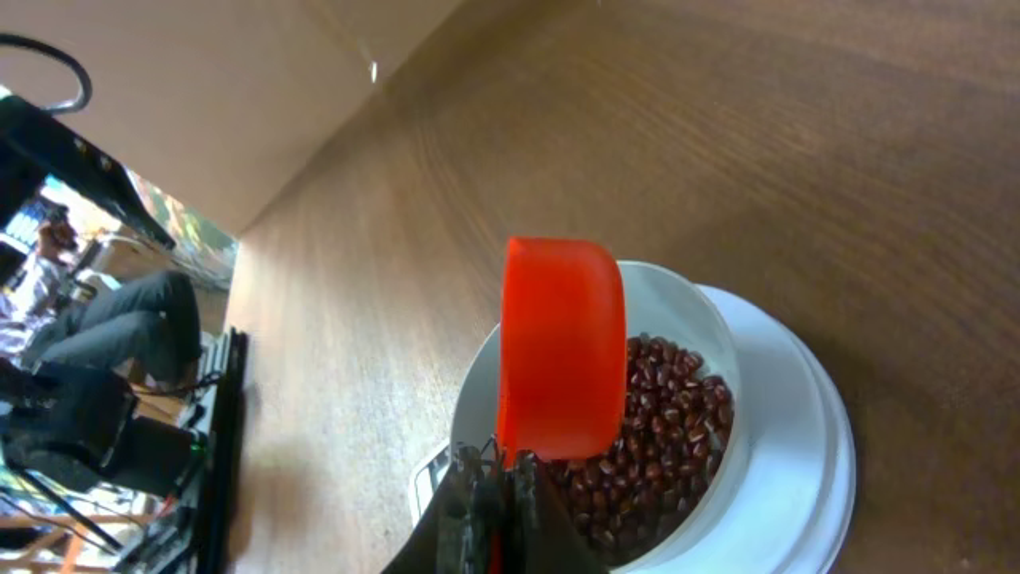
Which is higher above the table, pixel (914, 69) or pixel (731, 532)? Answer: It's pixel (731, 532).
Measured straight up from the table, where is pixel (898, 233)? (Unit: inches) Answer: It's 0 in up.
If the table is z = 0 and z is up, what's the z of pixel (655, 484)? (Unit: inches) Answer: Its height is 2 in.
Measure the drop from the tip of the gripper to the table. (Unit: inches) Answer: The drop is 6 in.
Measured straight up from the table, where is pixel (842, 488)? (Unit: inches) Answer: It's 1 in up.
